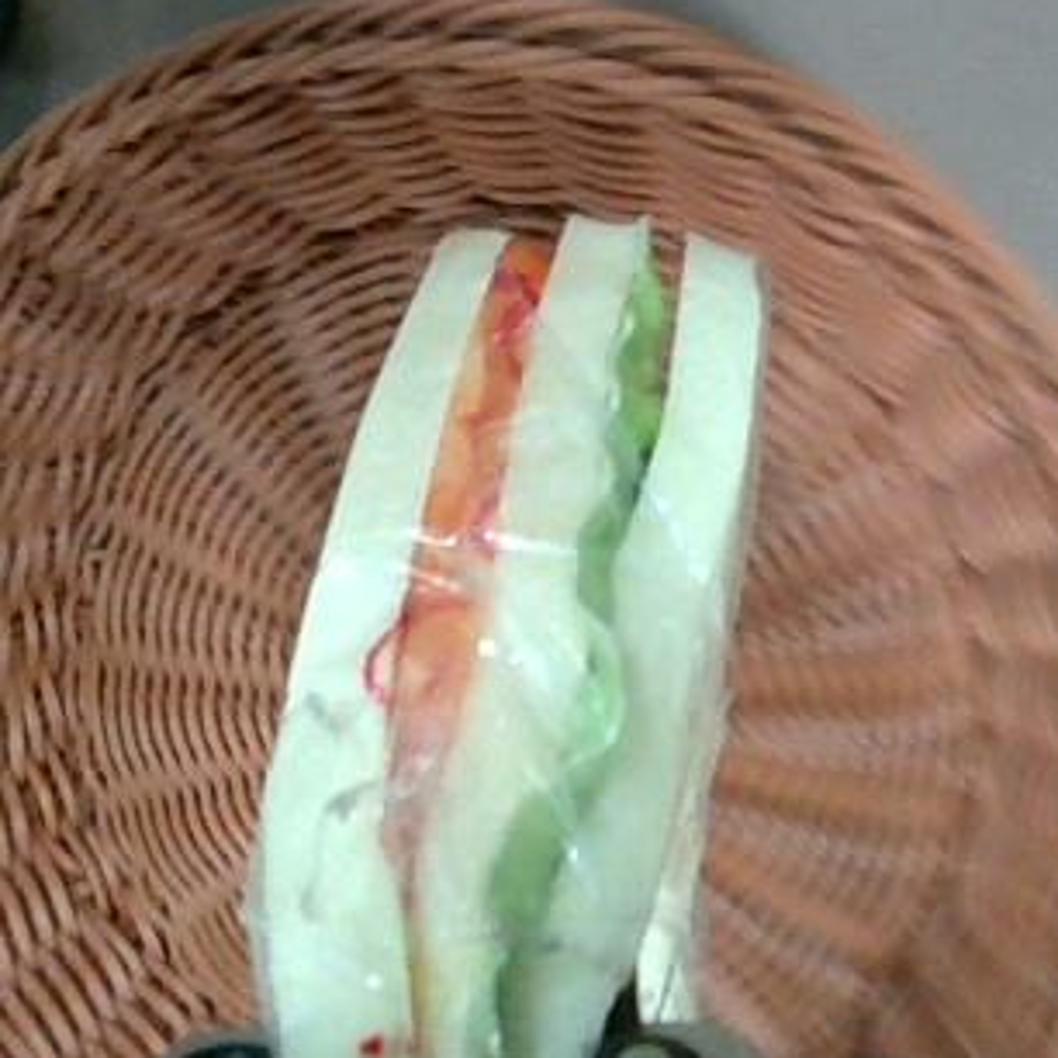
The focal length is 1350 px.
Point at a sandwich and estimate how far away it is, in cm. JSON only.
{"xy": [503, 696], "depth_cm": 13.5}
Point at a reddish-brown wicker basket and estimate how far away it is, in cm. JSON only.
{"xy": [112, 378], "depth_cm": 31.0}
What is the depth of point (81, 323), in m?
0.30
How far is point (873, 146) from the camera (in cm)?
24.0
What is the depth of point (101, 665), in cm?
32.2
